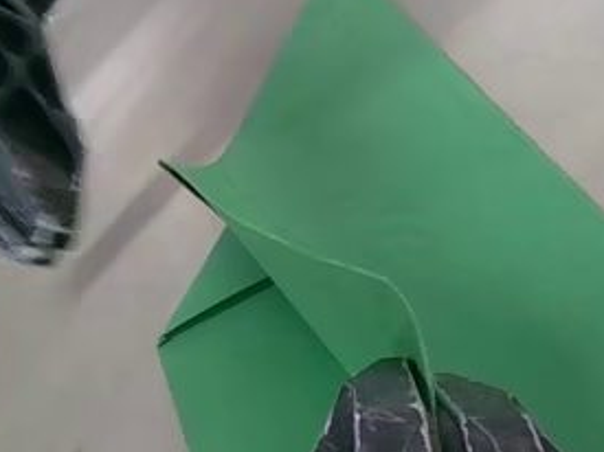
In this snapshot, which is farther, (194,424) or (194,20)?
(194,20)

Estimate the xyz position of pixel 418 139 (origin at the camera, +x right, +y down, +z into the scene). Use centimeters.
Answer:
(2.0, -1.5, 14.9)

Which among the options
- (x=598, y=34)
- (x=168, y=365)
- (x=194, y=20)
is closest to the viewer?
(x=598, y=34)

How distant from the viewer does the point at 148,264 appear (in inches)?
7.34

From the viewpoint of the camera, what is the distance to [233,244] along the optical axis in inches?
6.59

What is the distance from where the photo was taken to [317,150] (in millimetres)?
165

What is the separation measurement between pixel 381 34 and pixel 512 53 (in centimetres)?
3.4

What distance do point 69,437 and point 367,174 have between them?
0.08 metres

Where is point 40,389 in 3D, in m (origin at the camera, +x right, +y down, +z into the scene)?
(-0.058, 0.036, 0.193)

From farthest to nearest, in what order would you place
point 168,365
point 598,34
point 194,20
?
1. point 194,20
2. point 168,365
3. point 598,34

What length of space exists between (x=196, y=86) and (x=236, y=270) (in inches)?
2.46

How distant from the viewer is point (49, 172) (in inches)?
4.96

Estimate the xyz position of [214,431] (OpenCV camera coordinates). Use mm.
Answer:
(-15, 35, 146)

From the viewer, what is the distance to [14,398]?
0.651 feet

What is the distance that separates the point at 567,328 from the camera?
0.11m

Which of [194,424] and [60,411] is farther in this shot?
[60,411]

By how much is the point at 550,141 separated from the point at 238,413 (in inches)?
2.63

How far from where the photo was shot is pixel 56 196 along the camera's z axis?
12.4 centimetres

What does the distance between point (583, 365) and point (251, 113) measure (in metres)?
0.10

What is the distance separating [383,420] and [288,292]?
6.2 cm

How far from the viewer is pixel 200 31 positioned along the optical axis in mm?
219

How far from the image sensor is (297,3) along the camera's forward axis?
195mm
